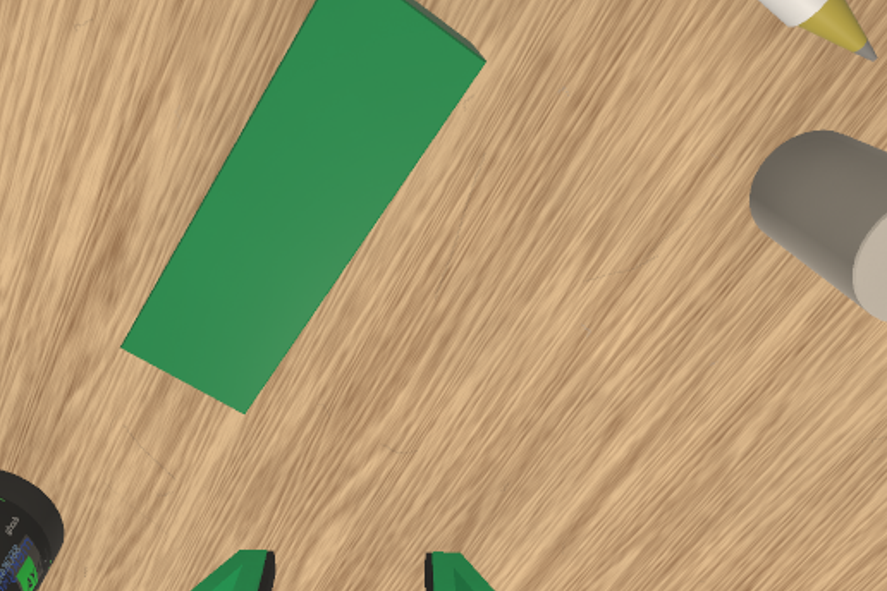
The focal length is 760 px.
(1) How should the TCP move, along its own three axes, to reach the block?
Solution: About 2.1 cm to the left, 3.8 cm up and 11.6 cm forward.
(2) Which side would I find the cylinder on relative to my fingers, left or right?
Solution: Right.
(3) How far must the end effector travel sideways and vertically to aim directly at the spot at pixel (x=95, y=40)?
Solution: 9.2 cm to the left and 7.3 cm up, then it's aligned.
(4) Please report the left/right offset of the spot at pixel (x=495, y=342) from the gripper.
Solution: 4.4 cm to the right, more or less.
